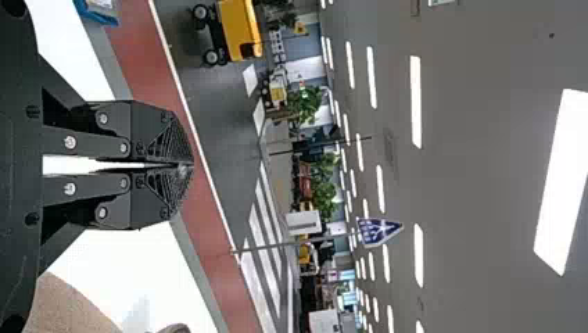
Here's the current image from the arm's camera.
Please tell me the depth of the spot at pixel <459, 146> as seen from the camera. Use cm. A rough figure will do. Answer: 318 centimetres
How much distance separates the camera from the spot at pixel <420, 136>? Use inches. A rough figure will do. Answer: 166 inches
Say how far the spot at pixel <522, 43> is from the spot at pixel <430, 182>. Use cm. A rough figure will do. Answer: 244 centimetres
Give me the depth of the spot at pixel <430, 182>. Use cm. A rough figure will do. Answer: 420 centimetres
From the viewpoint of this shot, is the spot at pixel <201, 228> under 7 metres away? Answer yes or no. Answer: Yes
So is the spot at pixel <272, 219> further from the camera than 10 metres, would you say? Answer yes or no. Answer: No
